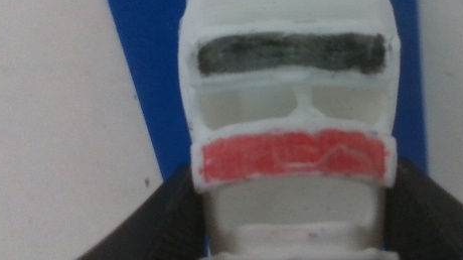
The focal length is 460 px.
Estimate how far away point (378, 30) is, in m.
0.095
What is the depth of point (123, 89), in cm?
15.3
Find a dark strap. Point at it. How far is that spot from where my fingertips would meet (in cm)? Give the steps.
Where the fingertips would meet: at (296, 197), depth ≈ 11.9 cm
Dark strap: at (292, 55), depth ≈ 9.3 cm
Ahead = object depth - fingertip depth = 9.3 - 11.9 = -2.6 cm
Right of the fingertips ≈ -0.2 cm
Down from the fingertips ≈ -3.6 cm
Straight-line distance = sqrt(ahead^2 + right^2 + down^2) = sqrt((-2.6)^2 + (-0.2)^2 + (-3.6)^2) = 4.4 cm
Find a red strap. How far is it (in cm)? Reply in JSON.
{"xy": [294, 158], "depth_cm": 8.9}
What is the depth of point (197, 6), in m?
0.098
